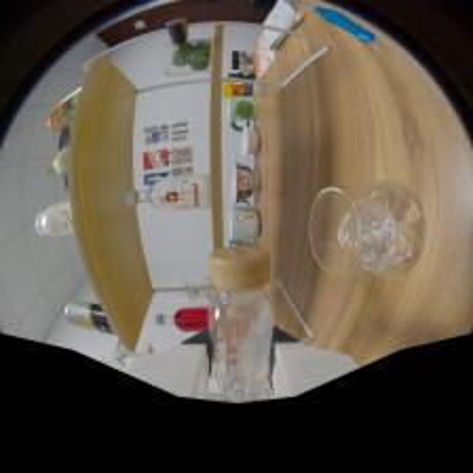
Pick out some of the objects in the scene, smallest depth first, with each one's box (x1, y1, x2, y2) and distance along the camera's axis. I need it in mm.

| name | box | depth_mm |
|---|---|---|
| glass of ice | [308, 184, 424, 277] | 95 |
| wooden shelf | [209, 25, 224, 249] | 169 |
| wooden shelf | [70, 57, 154, 351] | 179 |
| red bottle | [156, 306, 209, 332] | 242 |
| white mug | [241, 127, 260, 156] | 521 |
| white mug | [230, 160, 260, 203] | 539 |
| white mug | [228, 203, 260, 243] | 596 |

